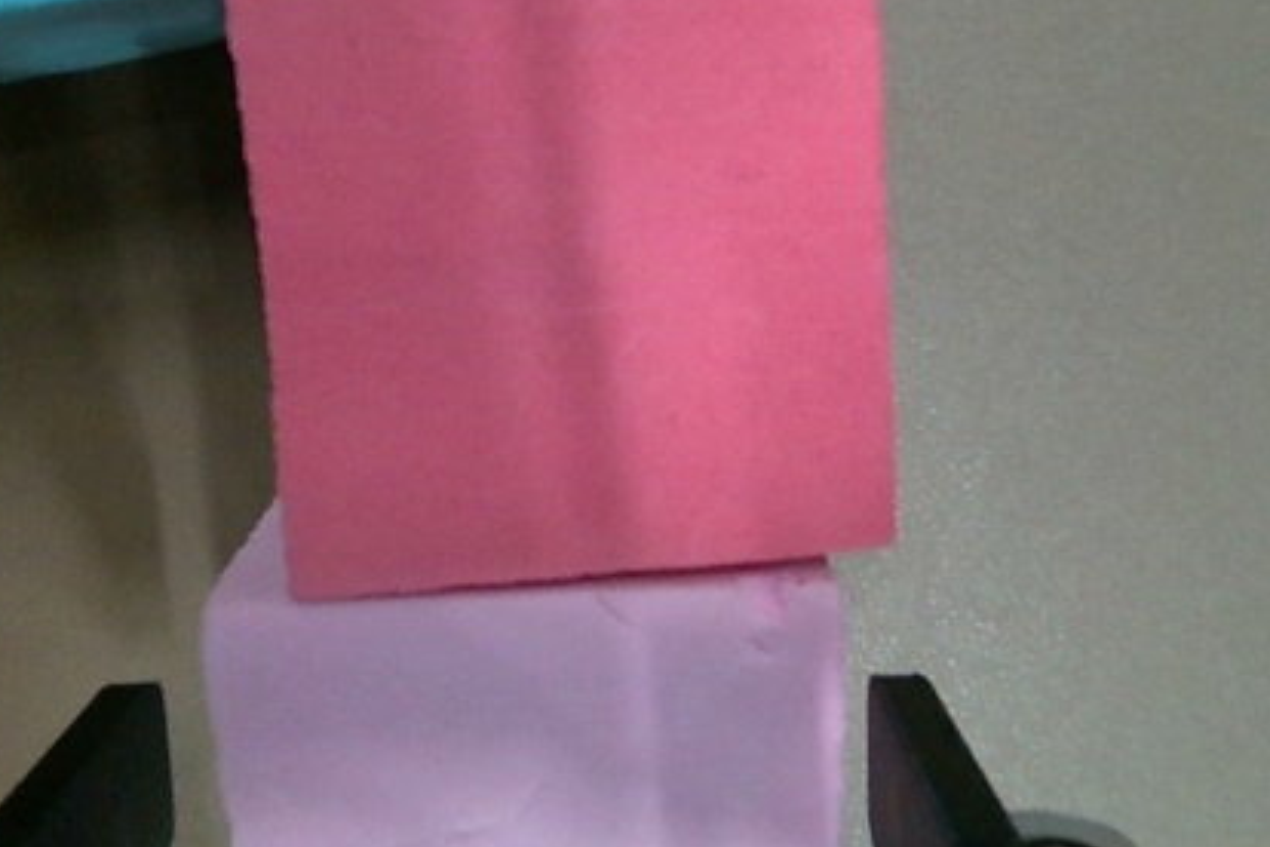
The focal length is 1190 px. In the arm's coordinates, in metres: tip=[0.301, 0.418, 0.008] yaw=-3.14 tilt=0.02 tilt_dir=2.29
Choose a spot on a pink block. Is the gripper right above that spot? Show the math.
Pink block: pixel (535, 781)
Spot straight below the gripper: (520, 695)
Error right in the picture ≈ 0.004 m
Error up in the picture ≈ 0.015 m (measured in the arm's xy plane; from this camera angle, the point appears below the landing spot)
Picture right, in the arm's axes = (cos(yaw), sin(yaw)) = (cos(-3.14), sin(-3.14)) = (-1.000, -0.002)
Picture up, in the arm's axes = (-sin(yaw), cos(yaw)) = (0.002, -1.000)
Move = error right × picture right + error up × picture up = 0.004 × (-1.000, -0.002) + 0.015 × (0.002, -1.000) = (-0.004, -0.015) m
Target = tip + move = (0.301, 0.418) + (-0.004, -0.015) = (0.297, 0.403) m
Distance to move = √((-0.004)² + (-0.015)²) = 0.016 m
Lined up (within 0.02 m)? 0.016 < 0.02, so yes
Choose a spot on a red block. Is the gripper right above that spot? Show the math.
Red block: pixel (569, 243)
Spot straight below the gripper: (520, 695)
Error right in the picture ≈ 0.008 m
Error up in the picture ≈ 0.068 m
Picture right, in the arm's axes = (cos(yaw), sin(yaw)) = (cos(-3.14), sin(-3.14)) = (-1.000, -0.002)
Picture up, in the arm's axes = (-sin(yaw), cos(yaw)) = (0.002, -1.000)
Move = error right × picture right + error up × picture up = 0.008 × (-1.000, -0.002) + 0.068 × (0.002, -1.000) = (-0.008, -0.068) m
Target = tip + move = (0.301, 0.418) + (-0.008, -0.068) = (0.293, 0.350) m
Distance to move = √((-0.008)² + (-0.068)²) = 0.068 m
Lined up (within 0.02 m)? 0.068 ≥ 0.02, so no
